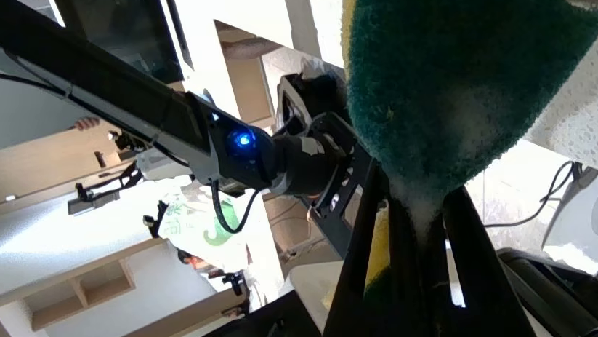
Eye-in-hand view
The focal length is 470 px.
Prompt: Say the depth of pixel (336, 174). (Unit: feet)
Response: 2 feet

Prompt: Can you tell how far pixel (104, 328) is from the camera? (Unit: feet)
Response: 17 feet

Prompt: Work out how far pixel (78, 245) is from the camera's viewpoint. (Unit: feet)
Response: 11 feet

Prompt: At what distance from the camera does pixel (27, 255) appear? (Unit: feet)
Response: 10 feet

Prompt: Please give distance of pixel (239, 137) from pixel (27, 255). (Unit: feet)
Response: 10 feet

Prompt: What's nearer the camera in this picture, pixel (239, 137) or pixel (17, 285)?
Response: Pixel (239, 137)

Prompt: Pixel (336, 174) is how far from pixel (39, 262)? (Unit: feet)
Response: 10 feet

